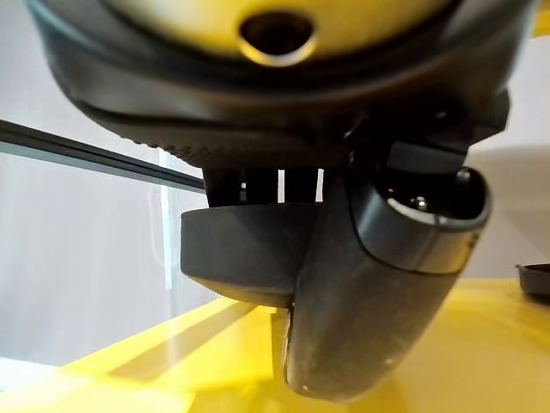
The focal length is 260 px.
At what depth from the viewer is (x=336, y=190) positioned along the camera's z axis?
62 mm

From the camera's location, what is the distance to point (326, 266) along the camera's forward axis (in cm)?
6.6

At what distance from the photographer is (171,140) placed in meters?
0.061

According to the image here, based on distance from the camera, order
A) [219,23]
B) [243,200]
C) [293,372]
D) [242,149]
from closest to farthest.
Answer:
[219,23]
[242,149]
[293,372]
[243,200]

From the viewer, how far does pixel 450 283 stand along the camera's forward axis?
0.060 metres

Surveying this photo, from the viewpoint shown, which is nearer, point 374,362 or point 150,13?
point 150,13

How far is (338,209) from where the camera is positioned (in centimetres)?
6.2

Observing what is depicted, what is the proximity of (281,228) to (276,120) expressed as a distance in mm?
37

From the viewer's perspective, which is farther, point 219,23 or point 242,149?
point 242,149

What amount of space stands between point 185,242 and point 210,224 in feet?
0.050

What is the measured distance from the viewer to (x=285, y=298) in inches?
3.27

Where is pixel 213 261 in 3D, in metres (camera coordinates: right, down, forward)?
(-0.027, 0.016, 0.094)

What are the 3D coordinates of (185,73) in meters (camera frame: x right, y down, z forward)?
(-0.018, -0.025, 0.046)

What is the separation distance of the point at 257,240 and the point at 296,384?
0.159 feet

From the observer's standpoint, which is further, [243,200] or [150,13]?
[243,200]

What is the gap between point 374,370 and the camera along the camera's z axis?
75 mm

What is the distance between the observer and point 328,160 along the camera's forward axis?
0.066 metres

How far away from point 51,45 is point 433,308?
3.83 inches

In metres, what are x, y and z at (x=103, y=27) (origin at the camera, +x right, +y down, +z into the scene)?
(-0.031, -0.031, 0.043)

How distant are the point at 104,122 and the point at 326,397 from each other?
0.322 feet

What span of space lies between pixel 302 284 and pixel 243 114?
4.8 cm

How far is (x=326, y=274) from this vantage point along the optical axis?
2.61 inches

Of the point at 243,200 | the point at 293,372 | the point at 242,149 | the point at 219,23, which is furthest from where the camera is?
the point at 243,200
